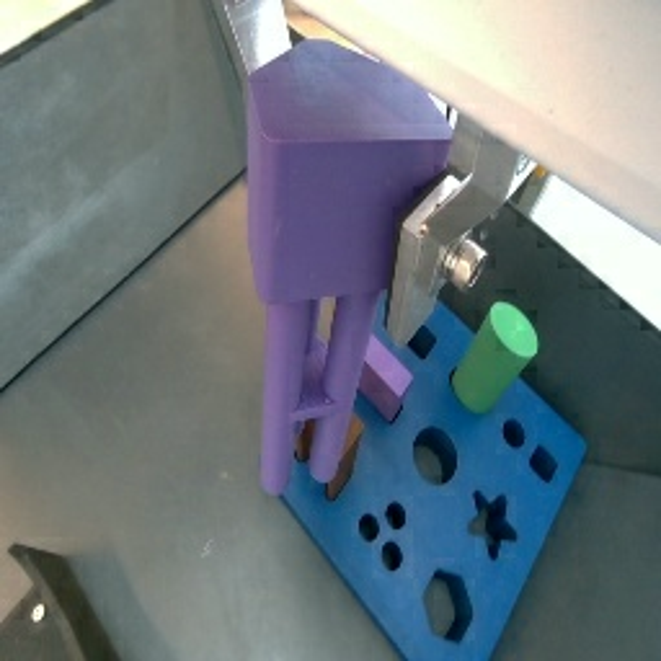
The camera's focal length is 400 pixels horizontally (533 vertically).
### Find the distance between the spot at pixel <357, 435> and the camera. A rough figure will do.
about 11 inches

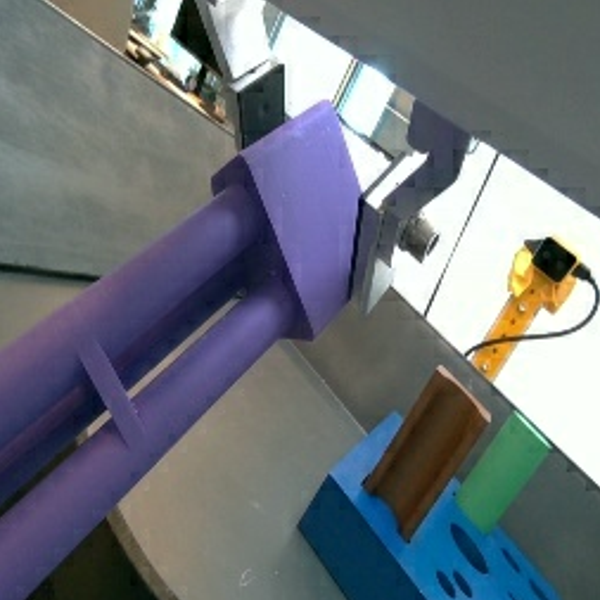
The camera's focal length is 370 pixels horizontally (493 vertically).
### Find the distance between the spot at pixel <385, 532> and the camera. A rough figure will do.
about 11 inches

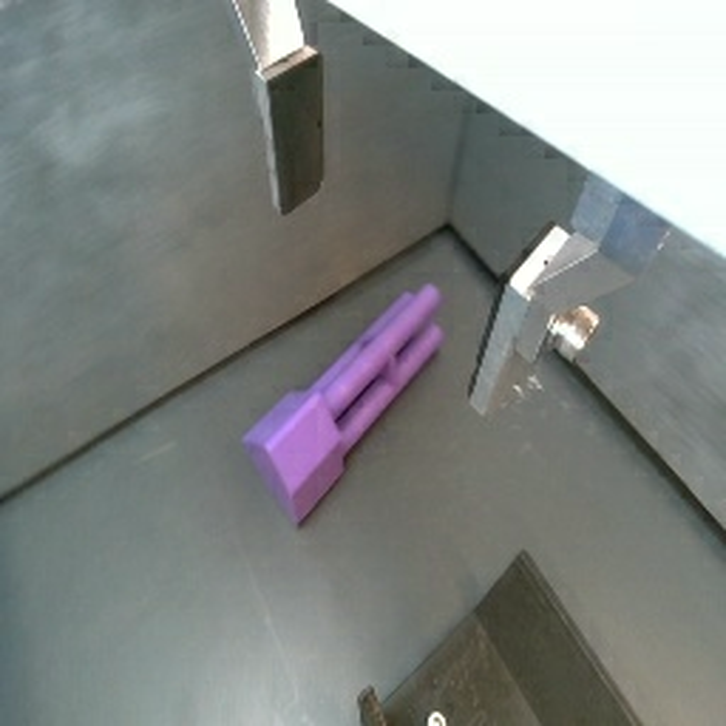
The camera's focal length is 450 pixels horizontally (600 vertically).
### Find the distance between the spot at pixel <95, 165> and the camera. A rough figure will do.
about 12 inches

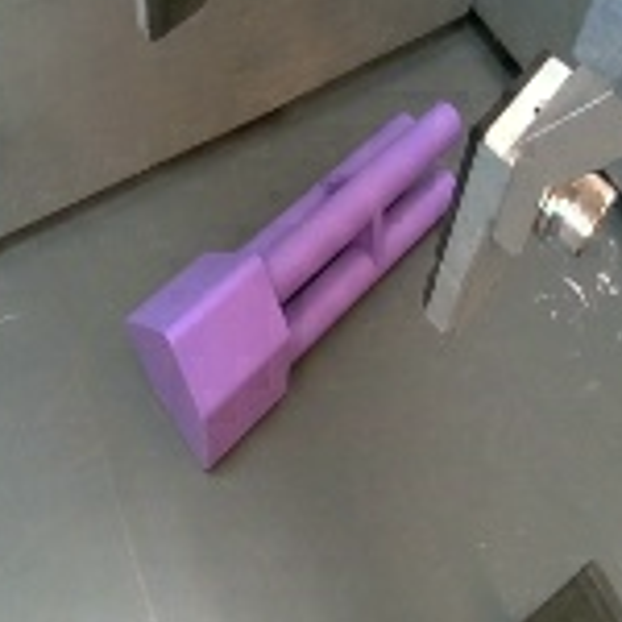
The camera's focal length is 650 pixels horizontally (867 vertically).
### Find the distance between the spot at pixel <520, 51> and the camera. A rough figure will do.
about 14 inches

